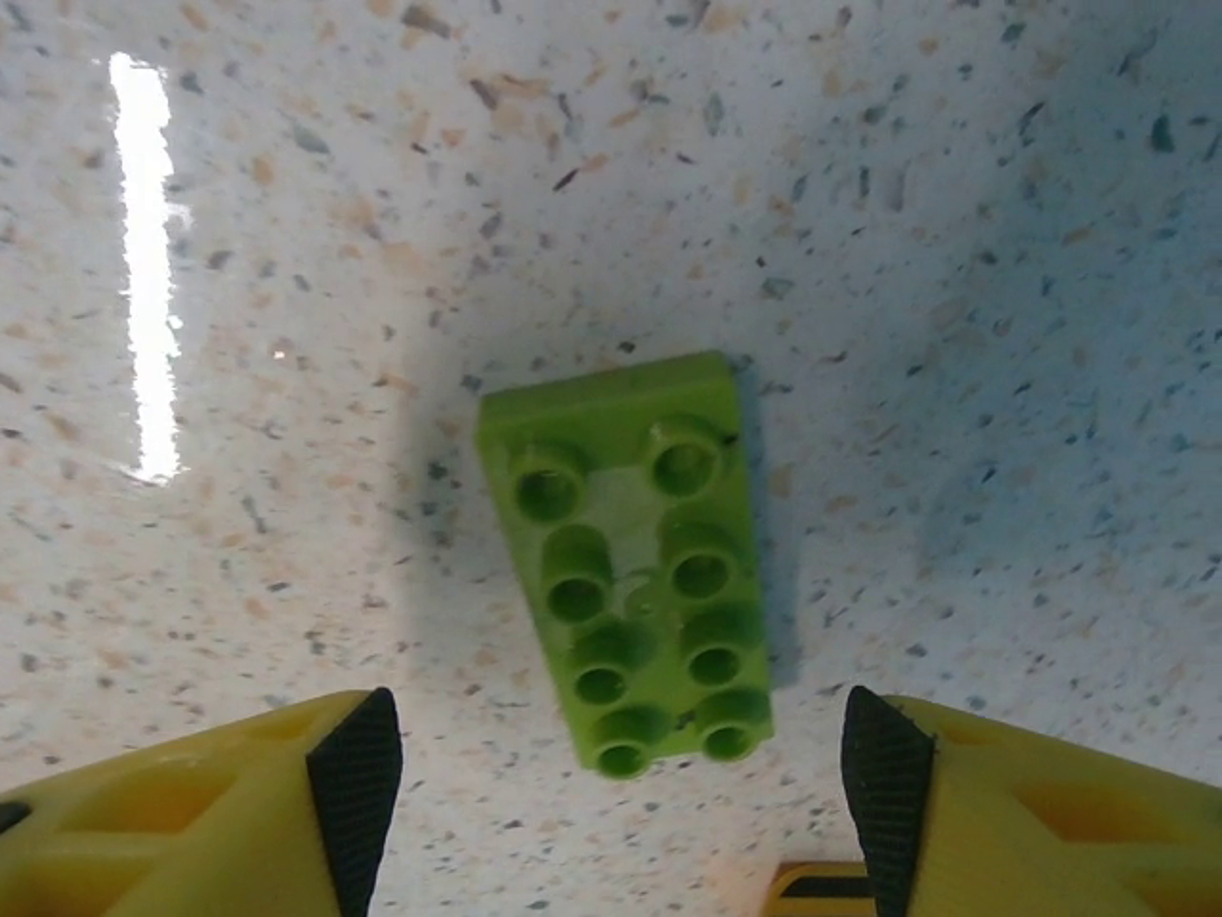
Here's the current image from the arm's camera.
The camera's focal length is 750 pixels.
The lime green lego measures 30 millimetres across.
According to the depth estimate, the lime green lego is 90 millimetres from the camera.
